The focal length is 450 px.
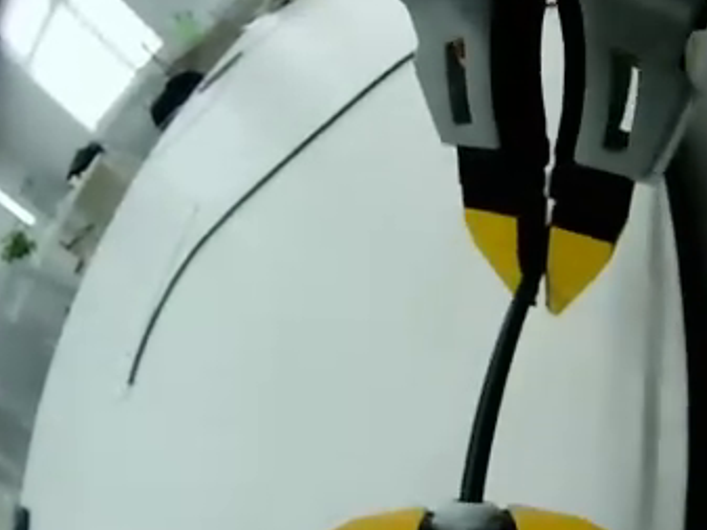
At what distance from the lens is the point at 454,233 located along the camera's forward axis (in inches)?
11.17

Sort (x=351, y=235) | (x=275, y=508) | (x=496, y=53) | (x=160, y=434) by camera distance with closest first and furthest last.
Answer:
(x=496, y=53) → (x=275, y=508) → (x=351, y=235) → (x=160, y=434)

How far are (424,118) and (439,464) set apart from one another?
0.293 m

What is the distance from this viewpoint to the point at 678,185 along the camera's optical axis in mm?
200

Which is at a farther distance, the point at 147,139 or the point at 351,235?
the point at 147,139

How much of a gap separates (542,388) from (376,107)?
346mm

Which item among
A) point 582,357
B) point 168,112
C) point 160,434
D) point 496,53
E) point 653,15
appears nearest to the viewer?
point 653,15

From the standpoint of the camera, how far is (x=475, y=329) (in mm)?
236

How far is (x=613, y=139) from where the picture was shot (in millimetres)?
95

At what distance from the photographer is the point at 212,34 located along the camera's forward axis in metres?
2.477

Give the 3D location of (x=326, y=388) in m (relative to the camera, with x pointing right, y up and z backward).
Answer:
(-0.020, -0.080, -0.283)

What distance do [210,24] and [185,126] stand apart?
1994 mm

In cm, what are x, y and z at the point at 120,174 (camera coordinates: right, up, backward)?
(-184.8, 71.8, -308.7)

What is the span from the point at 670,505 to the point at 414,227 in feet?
0.781

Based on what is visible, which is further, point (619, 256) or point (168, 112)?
point (168, 112)

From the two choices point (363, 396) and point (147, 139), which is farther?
point (147, 139)

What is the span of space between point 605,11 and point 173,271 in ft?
1.863

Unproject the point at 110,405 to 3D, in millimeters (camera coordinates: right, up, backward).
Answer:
(-339, -171, -514)

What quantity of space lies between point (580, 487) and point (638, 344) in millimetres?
73

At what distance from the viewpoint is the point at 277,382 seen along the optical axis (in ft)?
1.038

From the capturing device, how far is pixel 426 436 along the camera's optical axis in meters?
0.220

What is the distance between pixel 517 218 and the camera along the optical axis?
0.130 m

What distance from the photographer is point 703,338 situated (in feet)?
0.508
